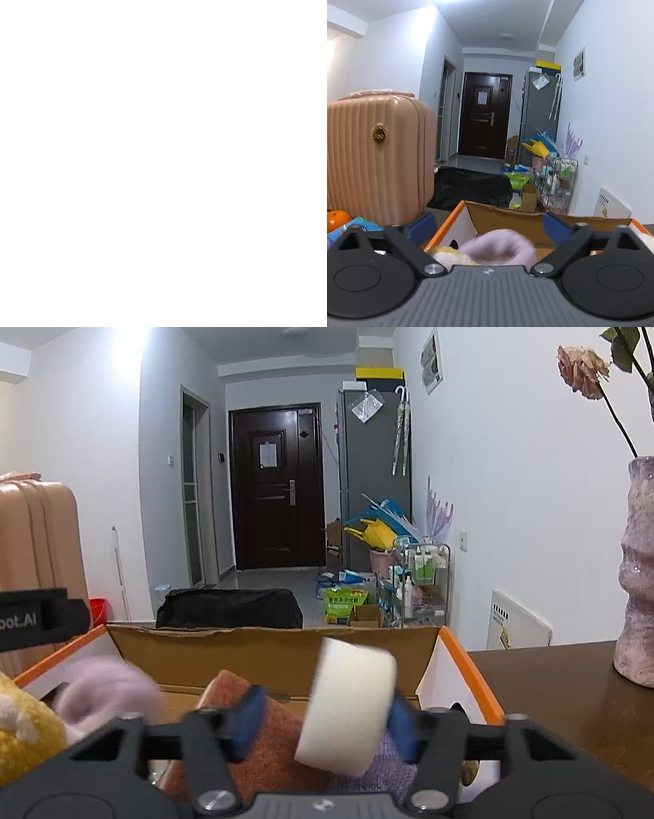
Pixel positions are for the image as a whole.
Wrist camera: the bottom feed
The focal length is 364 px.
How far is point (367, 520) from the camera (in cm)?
253.8
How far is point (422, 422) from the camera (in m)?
2.130
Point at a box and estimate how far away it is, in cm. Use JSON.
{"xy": [274, 644], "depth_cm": 30.8}
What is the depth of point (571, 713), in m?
0.262
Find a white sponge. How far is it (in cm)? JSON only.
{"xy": [348, 710], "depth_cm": 12.1}
